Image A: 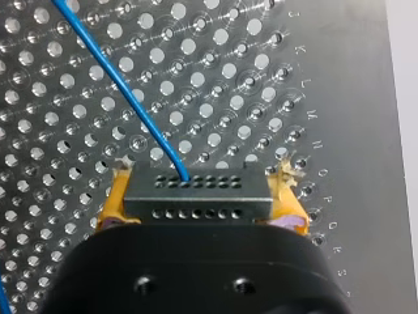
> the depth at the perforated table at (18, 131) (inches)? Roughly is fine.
Approx. 10 in.
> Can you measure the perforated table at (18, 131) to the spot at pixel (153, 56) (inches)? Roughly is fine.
Approx. 4 in.
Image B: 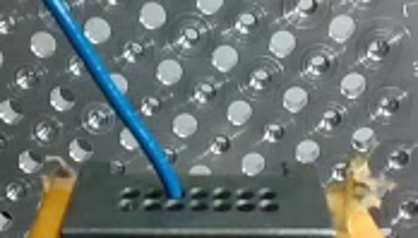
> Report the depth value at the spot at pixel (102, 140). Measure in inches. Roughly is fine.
Approx. 10 in.
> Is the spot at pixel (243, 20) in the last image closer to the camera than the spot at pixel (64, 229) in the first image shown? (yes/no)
Yes.
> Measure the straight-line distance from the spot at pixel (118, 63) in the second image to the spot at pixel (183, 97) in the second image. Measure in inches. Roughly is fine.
Approx. 1 in.
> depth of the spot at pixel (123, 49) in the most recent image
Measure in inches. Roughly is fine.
Approx. 10 in.
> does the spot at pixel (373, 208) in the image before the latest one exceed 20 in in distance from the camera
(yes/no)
No.
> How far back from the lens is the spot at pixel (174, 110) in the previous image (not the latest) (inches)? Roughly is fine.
Approx. 10 in.
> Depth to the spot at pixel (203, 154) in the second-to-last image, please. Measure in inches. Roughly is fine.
Approx. 10 in.
